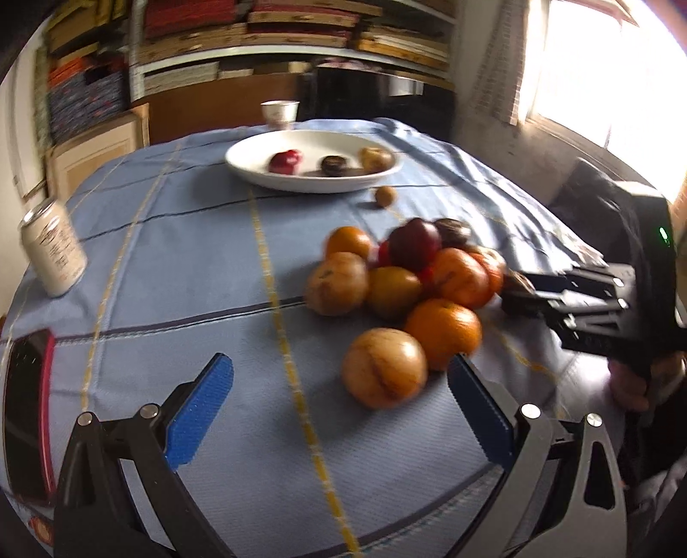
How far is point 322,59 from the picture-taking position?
1.08 meters

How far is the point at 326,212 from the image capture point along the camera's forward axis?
0.29 m

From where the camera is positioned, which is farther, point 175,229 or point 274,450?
point 175,229

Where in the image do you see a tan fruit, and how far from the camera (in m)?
[384,366], 0.119 m

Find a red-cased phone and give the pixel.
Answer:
(25, 424)

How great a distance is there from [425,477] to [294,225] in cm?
24.2

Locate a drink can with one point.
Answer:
(53, 249)

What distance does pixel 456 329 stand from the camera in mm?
136

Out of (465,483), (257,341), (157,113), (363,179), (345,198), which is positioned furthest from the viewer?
(157,113)

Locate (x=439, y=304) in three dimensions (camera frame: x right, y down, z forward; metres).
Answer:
(0.060, 0.013, 0.149)

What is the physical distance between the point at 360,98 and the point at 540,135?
41.68 inches

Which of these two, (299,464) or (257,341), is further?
(257,341)

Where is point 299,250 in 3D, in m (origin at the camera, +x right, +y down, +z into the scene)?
(-0.036, -0.030, 0.236)

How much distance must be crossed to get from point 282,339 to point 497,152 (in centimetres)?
176.2

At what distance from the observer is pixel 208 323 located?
0.17 metres

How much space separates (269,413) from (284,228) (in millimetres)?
180

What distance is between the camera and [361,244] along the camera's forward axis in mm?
204

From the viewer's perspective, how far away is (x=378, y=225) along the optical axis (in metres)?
0.28

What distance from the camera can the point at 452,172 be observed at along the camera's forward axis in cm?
42.3

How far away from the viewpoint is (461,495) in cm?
8.9
